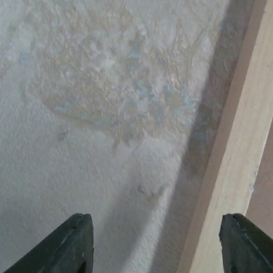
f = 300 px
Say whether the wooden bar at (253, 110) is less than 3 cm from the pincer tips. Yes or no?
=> no
